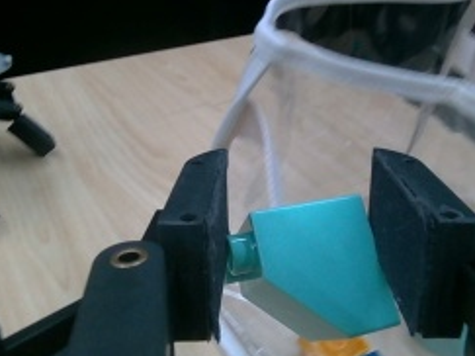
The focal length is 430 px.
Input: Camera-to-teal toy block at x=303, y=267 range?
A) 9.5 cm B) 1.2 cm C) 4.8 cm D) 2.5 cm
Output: A
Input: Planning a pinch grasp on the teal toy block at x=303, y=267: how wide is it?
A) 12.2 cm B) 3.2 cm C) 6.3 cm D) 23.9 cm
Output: B
